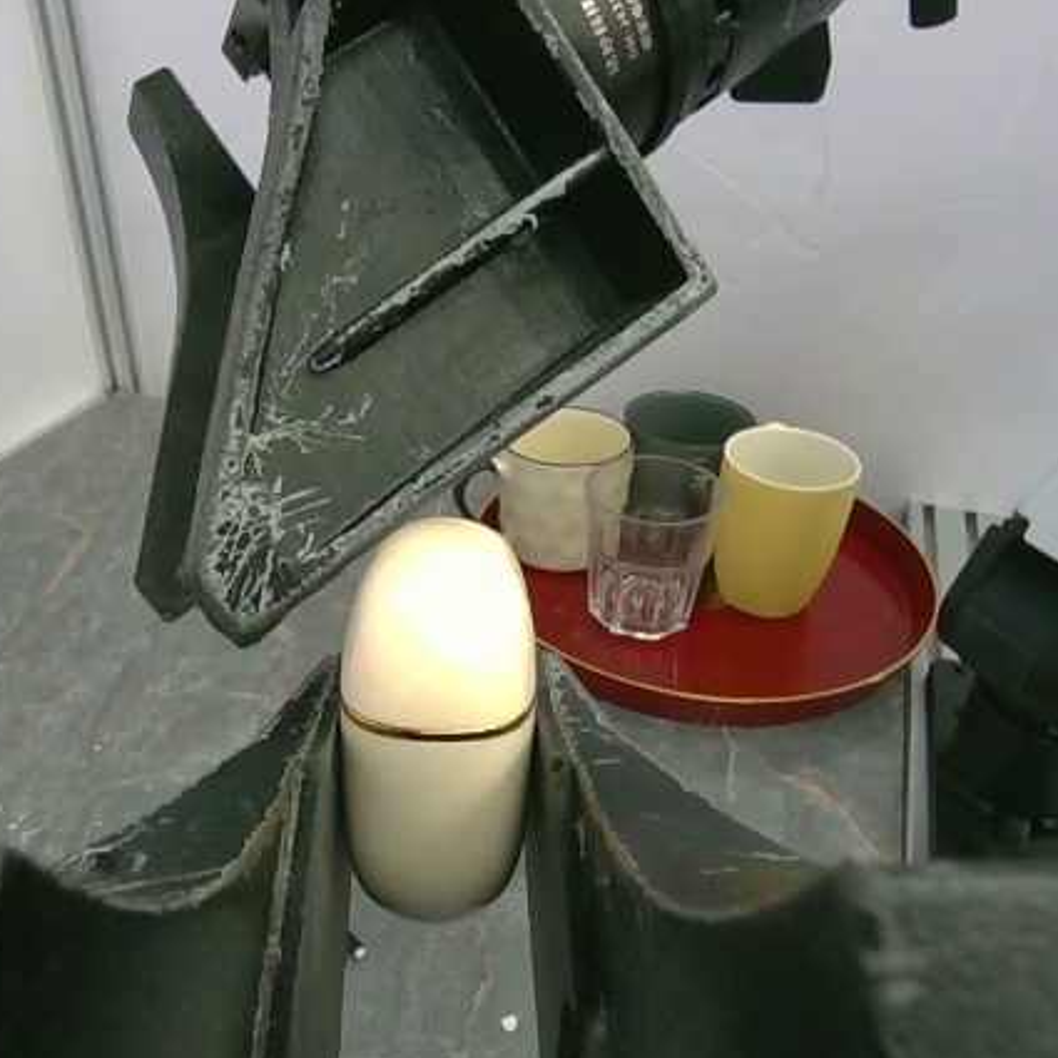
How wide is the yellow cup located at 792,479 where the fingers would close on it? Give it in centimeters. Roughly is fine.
The yellow cup located at 792,479: about 7 centimeters.
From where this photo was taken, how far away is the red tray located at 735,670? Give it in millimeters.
The depth is 582 millimeters.
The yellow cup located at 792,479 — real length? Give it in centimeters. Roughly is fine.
Looks like 12 centimeters.
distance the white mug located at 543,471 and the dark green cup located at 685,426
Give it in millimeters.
It comes to 119 millimeters.
